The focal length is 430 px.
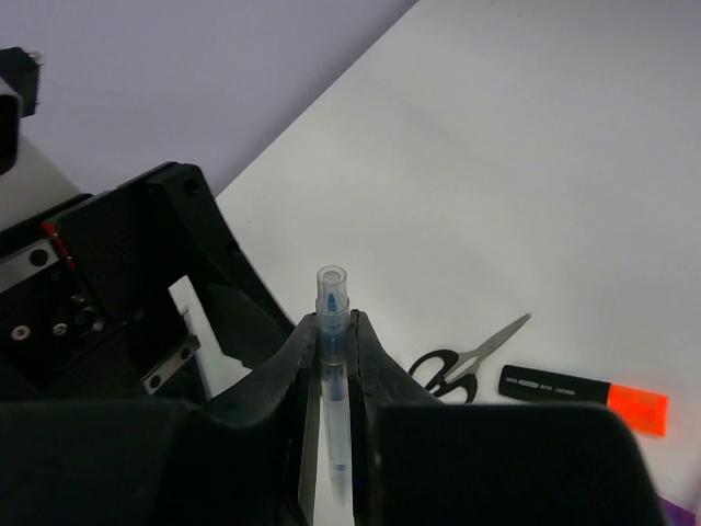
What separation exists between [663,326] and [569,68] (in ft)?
0.912

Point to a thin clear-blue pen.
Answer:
(331, 330)

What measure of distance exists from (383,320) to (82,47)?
477 mm

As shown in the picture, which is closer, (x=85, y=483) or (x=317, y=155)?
(x=85, y=483)

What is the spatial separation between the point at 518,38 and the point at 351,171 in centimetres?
24.3

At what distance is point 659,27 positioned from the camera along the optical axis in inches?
15.78

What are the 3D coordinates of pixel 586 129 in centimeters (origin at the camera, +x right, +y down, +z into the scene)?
(21.4, -12.5, 39.3)

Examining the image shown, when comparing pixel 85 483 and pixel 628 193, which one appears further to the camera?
pixel 628 193

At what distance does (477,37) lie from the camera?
524 mm

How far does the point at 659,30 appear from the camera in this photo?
1.311ft

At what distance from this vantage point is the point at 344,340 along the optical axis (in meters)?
0.120

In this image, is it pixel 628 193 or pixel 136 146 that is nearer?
pixel 628 193

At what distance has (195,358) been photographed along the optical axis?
0.529 m

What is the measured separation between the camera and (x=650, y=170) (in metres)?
0.347

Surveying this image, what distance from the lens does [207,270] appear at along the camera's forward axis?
0.619 ft

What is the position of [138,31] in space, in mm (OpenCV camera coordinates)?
(-260, -286, 521)

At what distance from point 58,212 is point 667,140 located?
0.422 meters

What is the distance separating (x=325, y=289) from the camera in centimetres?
12.6
